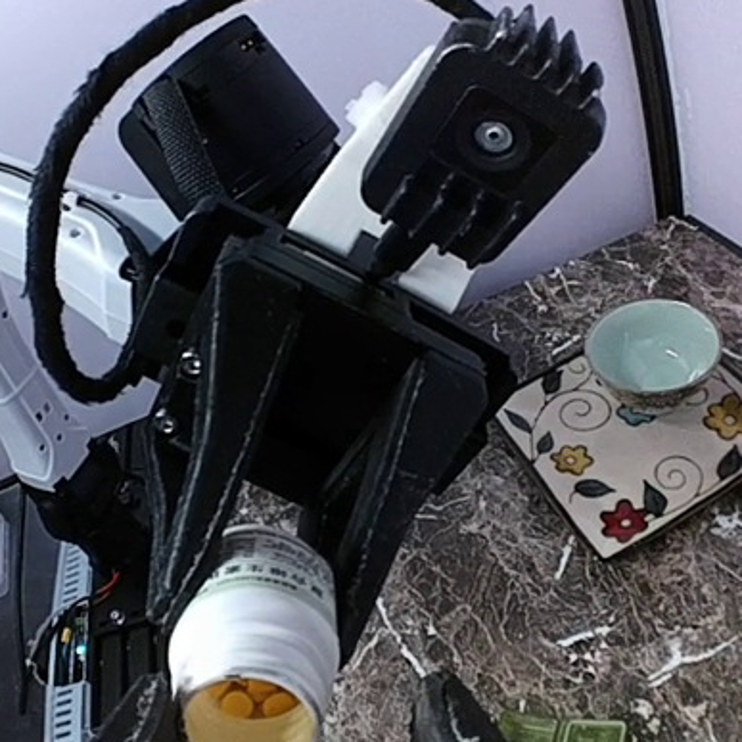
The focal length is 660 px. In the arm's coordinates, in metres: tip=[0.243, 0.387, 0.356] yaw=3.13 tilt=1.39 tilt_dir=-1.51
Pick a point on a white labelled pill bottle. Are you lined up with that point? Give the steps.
White labelled pill bottle: pixel (259, 622)
Going straight down, the gripper lands at: (297, 703)
Offset right in the image ≈ -0.003 m
Offset up in the image ≈ 0.010 m
Image right, in the arm's axes = (cos(yaw), sin(yaw)) = (cos(3.13), sin(3.13)) = (-1.000, 0.012)
Image up, in the arm's axes = (-sin(yaw), cos(yaw)) = (-0.012, -1.000)
Move = offset right · image right + offset up · image up = -0.003 · (-1.000, 0.012) + 0.010 · (-0.012, -1.000) = (0.003, -0.010) m
Target = tip + move = (0.243, 0.387) + (0.003, -0.010) = (0.246, 0.377) m
Length of the move = √(0.003² + (-0.010)²) = 0.010 m
Lined up (within 0.02 m)? 0.010 < 0.02, so yes
